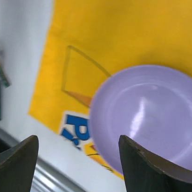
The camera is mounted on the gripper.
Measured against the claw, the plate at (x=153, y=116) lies right.
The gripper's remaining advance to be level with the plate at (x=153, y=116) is 0.11m.
